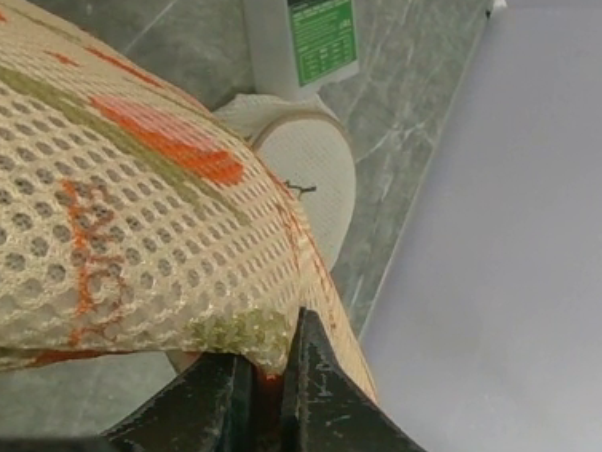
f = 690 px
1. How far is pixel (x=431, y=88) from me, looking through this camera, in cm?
74.5cm.
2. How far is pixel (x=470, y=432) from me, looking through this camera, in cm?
69.2cm.
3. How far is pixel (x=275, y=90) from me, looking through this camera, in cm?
52.0cm.
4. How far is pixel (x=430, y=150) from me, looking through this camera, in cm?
77.2cm.
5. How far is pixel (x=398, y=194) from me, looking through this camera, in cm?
73.8cm.
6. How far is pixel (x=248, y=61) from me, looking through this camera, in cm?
52.5cm.
